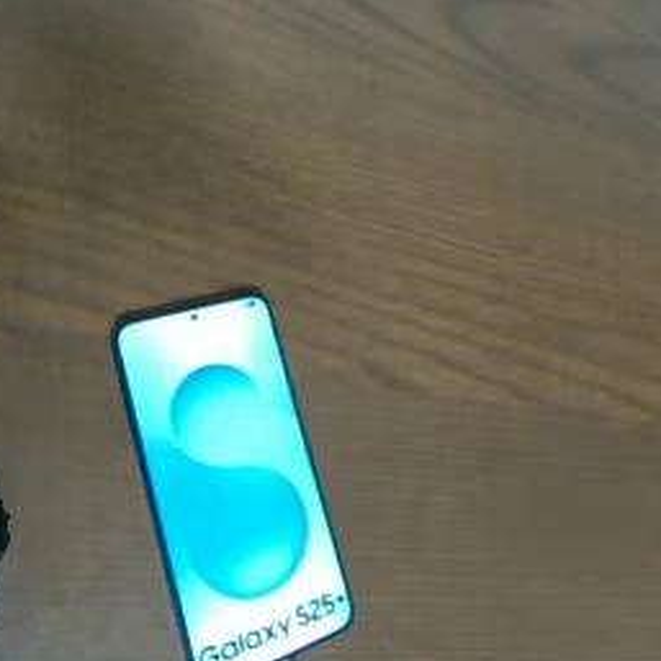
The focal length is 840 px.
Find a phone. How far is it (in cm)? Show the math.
Location: (243, 520)
Edges: (150, 502), (313, 461)
Apparent size = sqrt((313 - 150)**2 + (502 - 461)**2) = 168 px
Actual size ~ 7.4 cm
Depth = focal length * actual size / apparent size = 840 * 7.4 / 168 = 37.0 cm
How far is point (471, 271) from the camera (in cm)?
48.4
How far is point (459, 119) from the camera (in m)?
0.52
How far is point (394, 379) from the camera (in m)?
0.44
